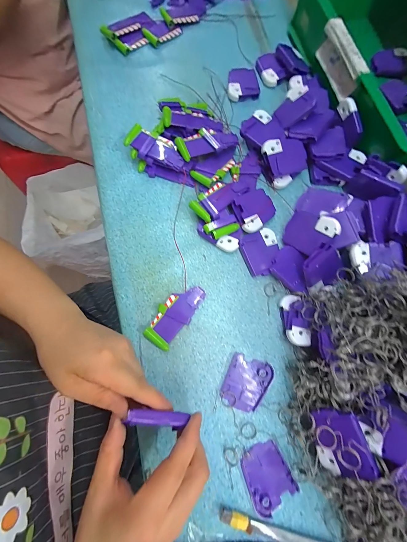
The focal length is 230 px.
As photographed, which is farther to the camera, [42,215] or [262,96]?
[42,215]

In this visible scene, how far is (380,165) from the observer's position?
0.30 m

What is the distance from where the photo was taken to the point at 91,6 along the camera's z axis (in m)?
0.43

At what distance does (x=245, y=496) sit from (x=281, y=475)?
0.153ft

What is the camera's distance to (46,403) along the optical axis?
0.24 m

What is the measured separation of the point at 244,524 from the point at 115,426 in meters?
0.18

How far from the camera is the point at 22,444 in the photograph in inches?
8.08

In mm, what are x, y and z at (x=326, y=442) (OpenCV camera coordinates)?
(117, 163, 221)

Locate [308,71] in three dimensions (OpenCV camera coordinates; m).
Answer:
(0.175, -0.334, 0.391)

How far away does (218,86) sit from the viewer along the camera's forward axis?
39.5 cm

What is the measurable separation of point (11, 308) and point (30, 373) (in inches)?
2.69

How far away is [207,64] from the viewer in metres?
0.40

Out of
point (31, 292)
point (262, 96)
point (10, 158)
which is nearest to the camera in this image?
point (31, 292)

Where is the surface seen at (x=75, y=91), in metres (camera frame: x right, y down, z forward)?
(-0.304, -0.428, 0.556)

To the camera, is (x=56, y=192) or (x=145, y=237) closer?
(x=145, y=237)

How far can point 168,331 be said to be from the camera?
0.972ft

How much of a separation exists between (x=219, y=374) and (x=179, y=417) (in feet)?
0.30

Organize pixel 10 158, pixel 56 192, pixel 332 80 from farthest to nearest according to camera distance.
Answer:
pixel 56 192
pixel 10 158
pixel 332 80

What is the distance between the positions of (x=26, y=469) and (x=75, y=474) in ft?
0.24

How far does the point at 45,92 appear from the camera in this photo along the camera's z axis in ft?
1.72

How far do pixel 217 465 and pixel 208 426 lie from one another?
0.132 feet

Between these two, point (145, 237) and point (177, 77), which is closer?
point (145, 237)

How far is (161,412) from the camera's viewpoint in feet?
0.68
